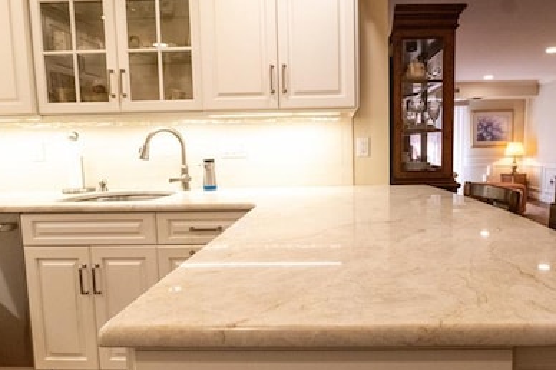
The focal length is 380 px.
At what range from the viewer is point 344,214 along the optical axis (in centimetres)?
127

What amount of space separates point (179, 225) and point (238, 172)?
597mm

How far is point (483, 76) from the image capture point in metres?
6.18

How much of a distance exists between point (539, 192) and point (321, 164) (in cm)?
643

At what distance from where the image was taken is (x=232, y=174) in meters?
2.30

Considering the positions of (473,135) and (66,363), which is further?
(473,135)

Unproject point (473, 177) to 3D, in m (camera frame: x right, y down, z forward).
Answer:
(4.18, -0.17, 7.48)

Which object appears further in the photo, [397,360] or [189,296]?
[189,296]

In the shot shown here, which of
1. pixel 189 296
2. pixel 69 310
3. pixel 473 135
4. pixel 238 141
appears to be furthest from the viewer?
pixel 473 135

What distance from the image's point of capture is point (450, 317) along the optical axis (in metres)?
0.51

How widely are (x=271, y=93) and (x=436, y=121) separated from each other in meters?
1.19

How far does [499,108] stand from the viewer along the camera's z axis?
23.2 ft

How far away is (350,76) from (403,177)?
82 cm

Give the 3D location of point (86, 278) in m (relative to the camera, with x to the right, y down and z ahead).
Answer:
(-0.86, 0.43, 1.89)

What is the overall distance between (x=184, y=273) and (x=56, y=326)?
60.3 inches

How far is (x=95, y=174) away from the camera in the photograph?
7.93ft

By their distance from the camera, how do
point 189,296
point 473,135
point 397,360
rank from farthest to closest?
point 473,135 → point 189,296 → point 397,360

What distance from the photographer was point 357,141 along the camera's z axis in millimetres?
2192

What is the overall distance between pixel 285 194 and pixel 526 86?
22.5ft

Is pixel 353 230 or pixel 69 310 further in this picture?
pixel 69 310

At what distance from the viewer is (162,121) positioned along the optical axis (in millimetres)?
2302

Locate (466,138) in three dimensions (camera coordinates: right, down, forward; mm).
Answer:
(3991, -982, 7415)

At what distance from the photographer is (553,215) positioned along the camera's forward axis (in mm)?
1130
